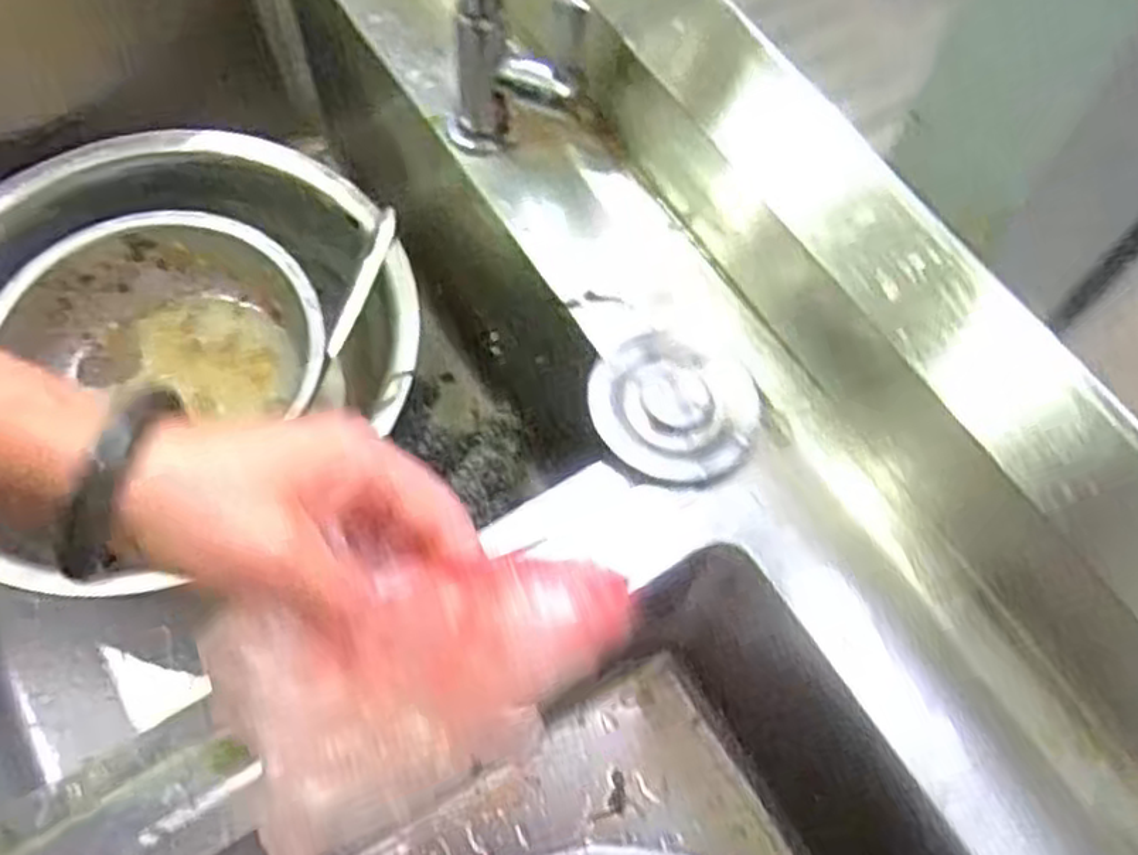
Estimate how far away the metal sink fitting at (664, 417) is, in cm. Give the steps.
Endpoints: (588, 407), (760, 407)
Physical span ≈ 8.8 cm
Span in the image = 760 - 588 = 172 px
Focal length ≈ 940 px
Depth = focal length * physical span / span in the image = 940 * 8.8 / 172 = 48.1 cm
